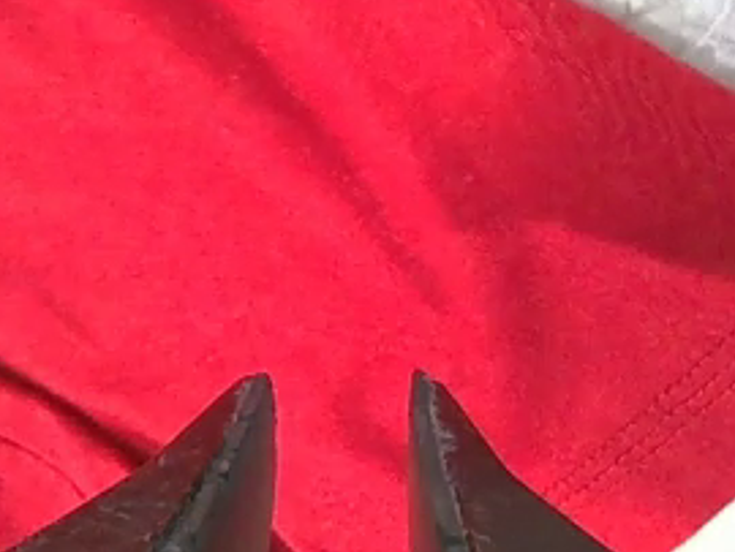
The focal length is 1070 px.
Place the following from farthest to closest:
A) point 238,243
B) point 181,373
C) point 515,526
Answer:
1. point 181,373
2. point 238,243
3. point 515,526

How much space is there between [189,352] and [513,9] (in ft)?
0.317

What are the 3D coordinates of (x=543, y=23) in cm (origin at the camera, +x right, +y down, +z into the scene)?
(2.7, -3.9, 16.5)

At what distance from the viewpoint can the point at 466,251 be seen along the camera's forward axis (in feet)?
0.627

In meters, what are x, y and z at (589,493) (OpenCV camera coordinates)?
(0.044, 0.044, 0.214)

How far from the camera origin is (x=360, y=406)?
8.50 inches

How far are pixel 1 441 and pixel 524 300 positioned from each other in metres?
0.126

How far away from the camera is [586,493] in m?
0.214

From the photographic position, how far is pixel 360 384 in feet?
0.698

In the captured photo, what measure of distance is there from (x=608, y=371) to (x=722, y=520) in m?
0.044

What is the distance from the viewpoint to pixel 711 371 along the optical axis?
191mm

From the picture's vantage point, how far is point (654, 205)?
6.99 inches

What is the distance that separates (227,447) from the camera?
0.115 meters

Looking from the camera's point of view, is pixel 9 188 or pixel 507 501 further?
pixel 9 188

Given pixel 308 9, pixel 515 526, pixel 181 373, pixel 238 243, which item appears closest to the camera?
pixel 515 526

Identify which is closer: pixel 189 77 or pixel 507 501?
pixel 507 501

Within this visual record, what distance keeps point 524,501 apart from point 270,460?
0.193 feet

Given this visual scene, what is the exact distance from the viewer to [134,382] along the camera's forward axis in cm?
22.4

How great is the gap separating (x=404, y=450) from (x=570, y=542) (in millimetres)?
131

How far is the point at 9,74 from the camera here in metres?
0.190

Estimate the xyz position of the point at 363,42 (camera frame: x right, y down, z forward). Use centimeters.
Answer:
(-0.1, -3.8, 17.3)

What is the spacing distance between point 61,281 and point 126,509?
4.93 inches

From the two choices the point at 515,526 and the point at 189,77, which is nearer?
the point at 515,526
